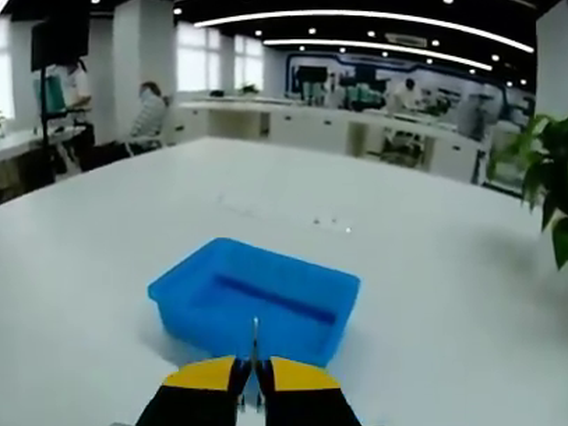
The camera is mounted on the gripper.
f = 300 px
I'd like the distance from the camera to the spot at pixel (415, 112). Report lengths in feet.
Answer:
About 14.3 ft.
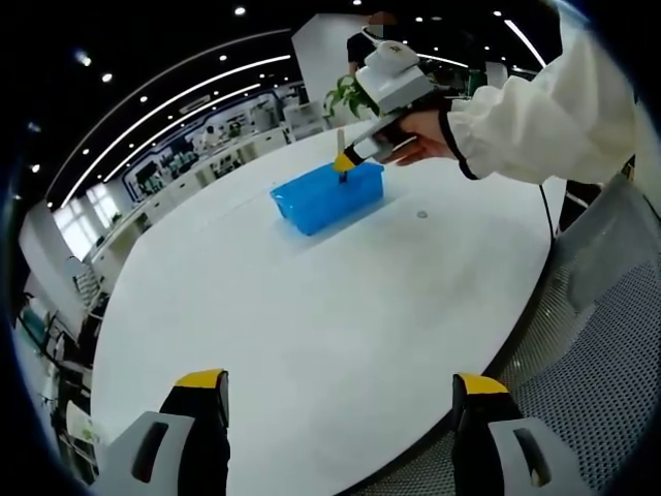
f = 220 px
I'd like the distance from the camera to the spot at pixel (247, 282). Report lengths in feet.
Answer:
About 0.9 ft.
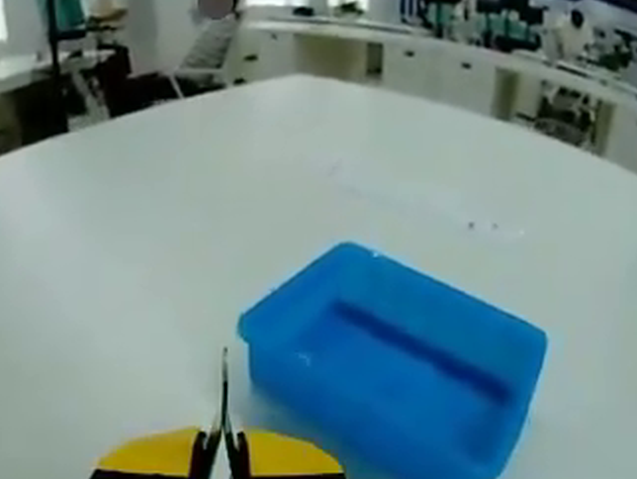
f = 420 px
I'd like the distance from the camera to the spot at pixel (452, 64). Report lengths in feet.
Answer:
About 7.6 ft.
